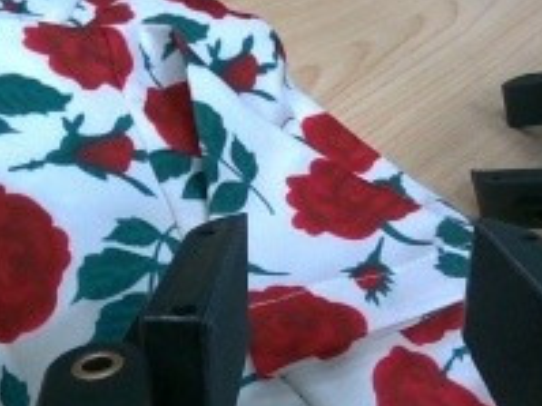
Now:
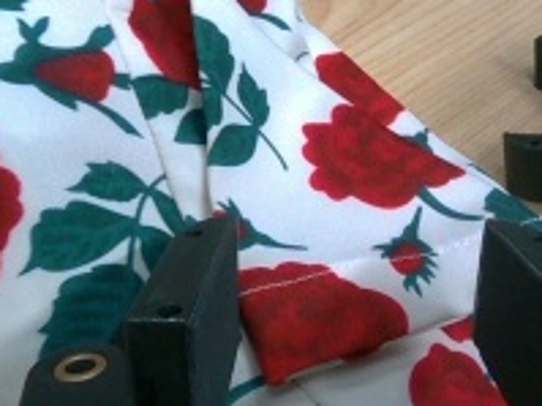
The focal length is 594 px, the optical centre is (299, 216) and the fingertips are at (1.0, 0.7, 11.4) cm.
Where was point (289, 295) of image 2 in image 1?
[274, 310]
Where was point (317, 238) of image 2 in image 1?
[298, 265]
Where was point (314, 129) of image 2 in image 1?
[295, 180]
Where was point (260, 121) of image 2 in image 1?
[250, 177]
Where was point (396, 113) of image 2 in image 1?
[373, 160]
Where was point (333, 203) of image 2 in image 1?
[311, 238]
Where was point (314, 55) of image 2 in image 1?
[300, 119]
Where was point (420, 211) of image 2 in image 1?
[382, 240]
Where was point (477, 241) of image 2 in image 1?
[429, 259]
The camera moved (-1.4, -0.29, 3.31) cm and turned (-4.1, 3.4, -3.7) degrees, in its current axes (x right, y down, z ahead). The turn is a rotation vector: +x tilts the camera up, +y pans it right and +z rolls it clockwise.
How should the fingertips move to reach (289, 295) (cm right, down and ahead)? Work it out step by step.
Same point in image 1: (274, 310)
Lens distortion: small
Without the rotation = (274, 310) rotated by (4.1, -3.4, 3.7) degrees = (234, 264)
Disparity in x = 234 - 289 = -55 px
Pixels from centre = 234 - 299 = -65 px
Depth = (focal length * move right - pixels from centre * move ahead) / disparity = (594 * (-1.4) - (-65) * 3.31) / (-55) = (-831.6 - (-215.15)) / (-55) = -616.45 / (-55) = 11.2 cm
Right of the camera = (x - centre x) * depth / focal length = (289 - 299) * 11.2 / 594 = -0.2 cm
Down from the camera = (y - centre y) * depth / focal length = (295 - 216) * 11.2 / 594 = 1.5 cm
From the fingertips = (right, down, depth) - fingertips = (-0.2, 1.5, 11.2) - (1.0, 0.7, 11.4) = (-1.2, 0.8, -0.2) cm
Between the fingers? yes
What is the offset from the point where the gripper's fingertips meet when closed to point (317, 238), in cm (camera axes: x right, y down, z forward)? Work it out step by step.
Same point in image 1: (298, 265)
Lens distortion: small
Without the rotation = (298, 265) rotated by (4.1, -3.4, 3.7) degrees = (261, 221)
Disparity in x = 261 - 317 = -56 px
Pixels from centre = 261 - 299 = -38 px
Depth = (focal length * move right - pixels from centre * move ahead) / disparity = (594 * (-1.4) - (-38) * 3.31) / (-56) = (-831.6 - (-125.78)) / (-56) = -705.82 / (-56) = 12.6 cm
Right of the camera = (x - centre x) * depth / focal length = (317 - 299) * 12.6 / 594 = 0.4 cm
Down from the camera = (y - centre y) * depth / focal length = (238 - 216) * 12.6 / 594 = 0.5 cm
From the fingertips = (right, down, depth) - fingertips = (0.4, 0.5, 12.6) - (1.0, 0.7, 11.4) = (-0.6, -0.2, 1.2) cm
Between the fingers? maybe
